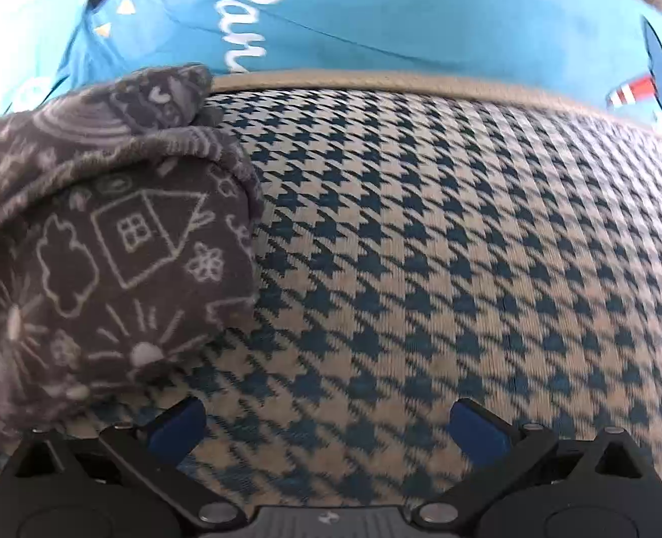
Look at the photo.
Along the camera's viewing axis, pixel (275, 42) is 12.4 in out.
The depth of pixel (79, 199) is 5.3 in.
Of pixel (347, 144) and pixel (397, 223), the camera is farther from pixel (347, 144).
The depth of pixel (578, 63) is 11.7 in.
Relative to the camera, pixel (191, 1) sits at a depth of 11.3 in.
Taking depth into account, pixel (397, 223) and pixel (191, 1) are 12.2 in apart.
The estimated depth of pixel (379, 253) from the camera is 7.9 in.
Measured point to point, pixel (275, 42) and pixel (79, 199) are 10.5 in apart.
